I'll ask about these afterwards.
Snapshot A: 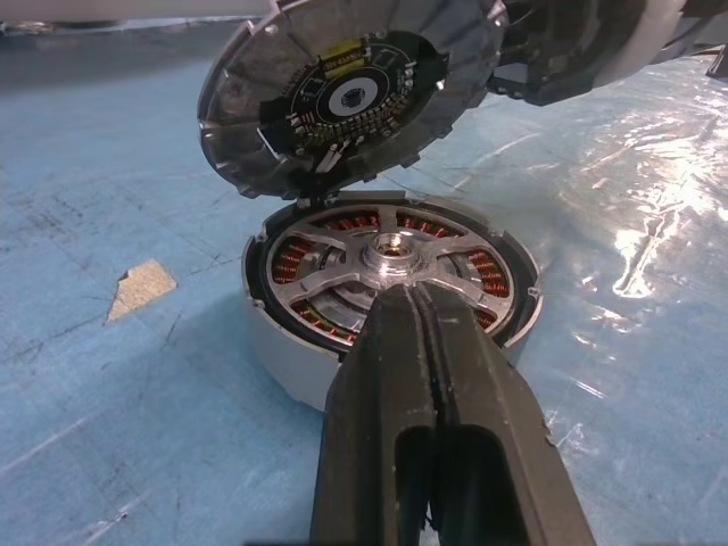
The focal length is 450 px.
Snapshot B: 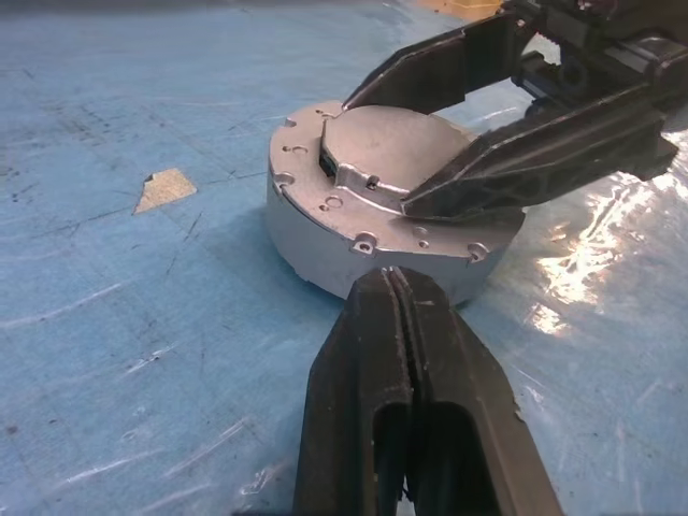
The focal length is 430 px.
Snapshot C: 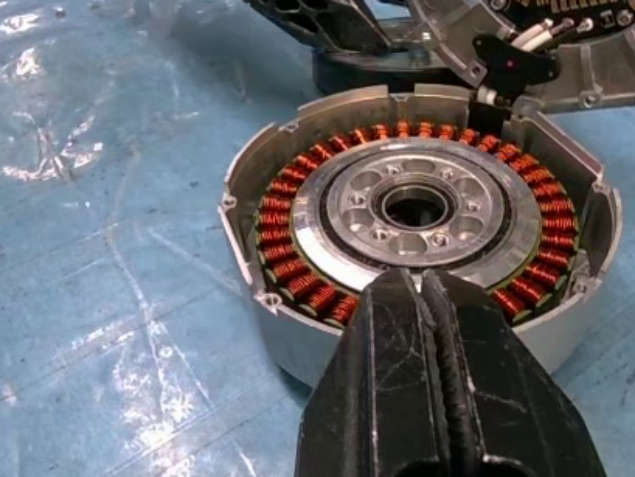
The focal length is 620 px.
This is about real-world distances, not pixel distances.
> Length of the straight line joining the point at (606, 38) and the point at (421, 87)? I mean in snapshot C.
~51 mm.
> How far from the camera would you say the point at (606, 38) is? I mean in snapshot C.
~147 mm.
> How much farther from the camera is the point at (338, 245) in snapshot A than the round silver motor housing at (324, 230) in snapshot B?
30 mm.
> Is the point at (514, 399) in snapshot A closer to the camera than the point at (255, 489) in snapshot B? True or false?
True.
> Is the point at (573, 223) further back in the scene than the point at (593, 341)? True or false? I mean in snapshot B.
True.
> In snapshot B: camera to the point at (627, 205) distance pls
~245 mm.
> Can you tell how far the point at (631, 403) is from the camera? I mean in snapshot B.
~135 mm.
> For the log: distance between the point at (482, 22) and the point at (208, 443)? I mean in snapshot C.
~127 mm.
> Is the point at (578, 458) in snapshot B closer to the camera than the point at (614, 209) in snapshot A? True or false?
True.
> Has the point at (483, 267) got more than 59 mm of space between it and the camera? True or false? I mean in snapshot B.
True.
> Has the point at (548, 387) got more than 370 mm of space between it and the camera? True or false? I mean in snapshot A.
False.
